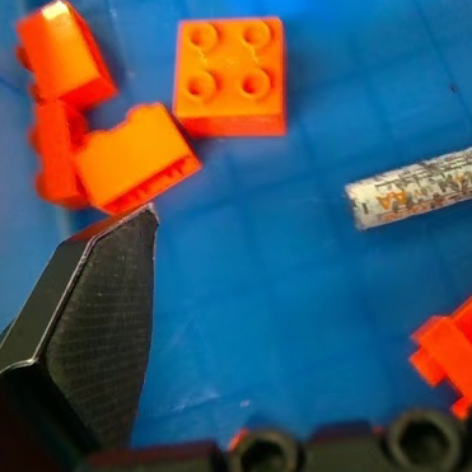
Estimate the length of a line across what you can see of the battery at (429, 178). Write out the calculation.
Physical span ~ 1.4 cm
Edge pixels: (424, 160), (438, 209)
Apparent span = sqrt((438 - 424)**2 + (209 - 160)**2) = 51 px
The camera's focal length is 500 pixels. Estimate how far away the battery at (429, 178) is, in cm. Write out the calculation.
Depth = focal length * physical span / apparent span = 500 * 1.4 / 51 = 13.7 cm
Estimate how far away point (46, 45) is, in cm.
15.6
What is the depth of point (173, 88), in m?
0.17
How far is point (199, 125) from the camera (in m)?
0.15
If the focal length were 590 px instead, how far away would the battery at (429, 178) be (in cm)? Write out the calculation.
Depth = focal length * physical span / apparent span = 590 * 1.4 / 51 = 16.2 cm
